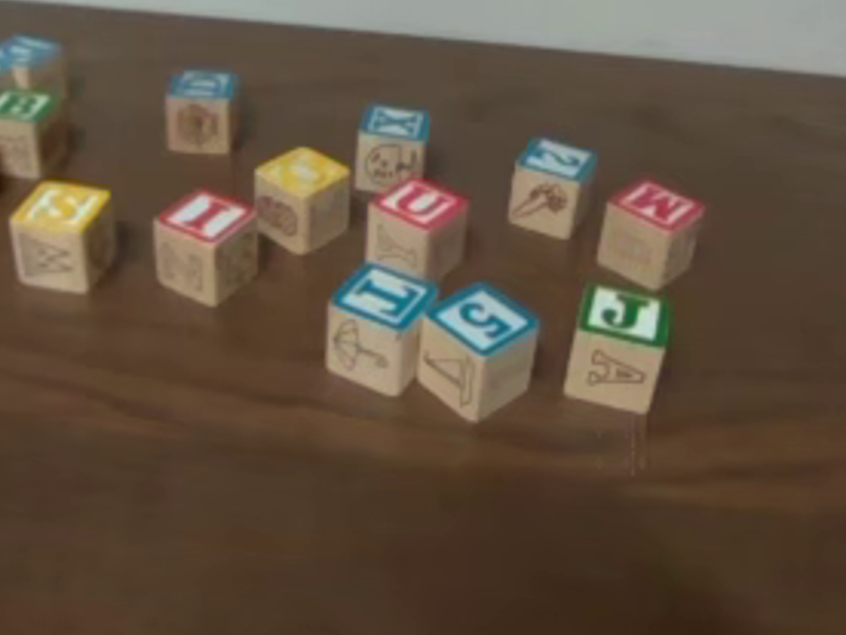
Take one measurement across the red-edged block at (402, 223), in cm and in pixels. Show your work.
True span ~ 4.2 cm
Opposite edges: (369, 212), (465, 244)
Apparent span = sqrt((465 - 369)**2 + (244 - 212)**2) = 101 px
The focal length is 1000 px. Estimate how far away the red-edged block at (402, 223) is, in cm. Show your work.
Depth = focal length * true span / apparent span = 1000 * 4.2 / 101 = 41.6 cm
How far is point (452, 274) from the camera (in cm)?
41.4
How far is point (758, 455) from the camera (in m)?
0.336
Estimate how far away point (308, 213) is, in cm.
41.0
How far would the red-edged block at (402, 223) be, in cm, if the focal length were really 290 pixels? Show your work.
Depth = focal length * true span / apparent span = 290 * 4.2 / 101 = 12.1 cm
